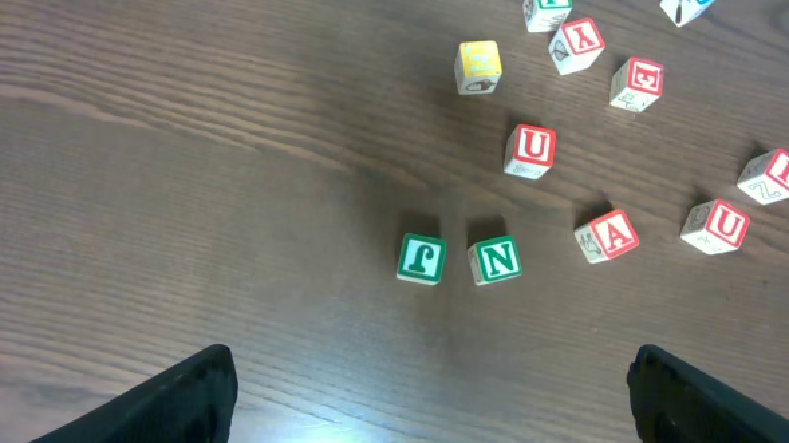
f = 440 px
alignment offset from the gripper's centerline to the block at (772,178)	right 27.6 cm, then down 5.1 cm
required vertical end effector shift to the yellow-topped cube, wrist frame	up 2.7 cm
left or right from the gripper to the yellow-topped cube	right
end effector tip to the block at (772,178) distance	37.8 cm
